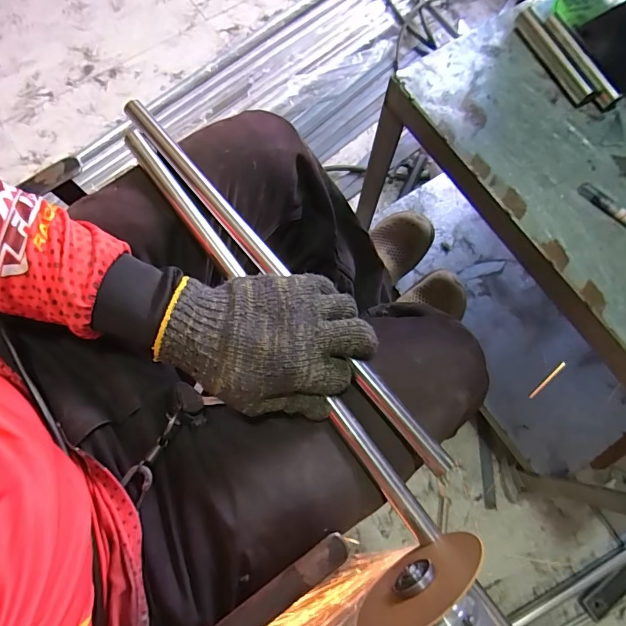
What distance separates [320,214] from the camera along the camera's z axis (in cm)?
50.0

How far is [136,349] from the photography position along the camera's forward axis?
36.9cm

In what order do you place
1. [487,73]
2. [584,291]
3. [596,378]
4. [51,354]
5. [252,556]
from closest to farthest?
1. [252,556]
2. [51,354]
3. [584,291]
4. [487,73]
5. [596,378]

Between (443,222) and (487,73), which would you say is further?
(443,222)

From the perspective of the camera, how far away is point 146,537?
31.4 centimetres

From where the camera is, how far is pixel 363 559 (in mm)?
345

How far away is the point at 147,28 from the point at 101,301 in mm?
1188

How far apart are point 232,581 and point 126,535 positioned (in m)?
0.086

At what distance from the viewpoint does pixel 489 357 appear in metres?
0.818

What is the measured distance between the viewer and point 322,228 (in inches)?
20.20

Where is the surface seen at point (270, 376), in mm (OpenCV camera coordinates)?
(-31, 46, 307)

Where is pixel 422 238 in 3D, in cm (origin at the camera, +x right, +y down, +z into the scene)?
(19.8, -13.5, 76.9)

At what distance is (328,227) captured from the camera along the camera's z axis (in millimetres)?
513

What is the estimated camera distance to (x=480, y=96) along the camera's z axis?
485mm

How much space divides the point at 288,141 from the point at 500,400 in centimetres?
62.4

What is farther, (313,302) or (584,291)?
(584,291)

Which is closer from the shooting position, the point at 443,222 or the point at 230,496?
the point at 230,496

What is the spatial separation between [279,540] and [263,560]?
0.020m

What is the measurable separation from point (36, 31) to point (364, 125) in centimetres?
93.1

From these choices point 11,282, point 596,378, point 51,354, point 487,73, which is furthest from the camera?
point 596,378

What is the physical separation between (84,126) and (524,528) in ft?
4.552

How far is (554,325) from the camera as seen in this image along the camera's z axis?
82.3 cm

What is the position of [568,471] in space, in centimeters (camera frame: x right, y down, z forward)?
(44.8, 27.8, 74.7)
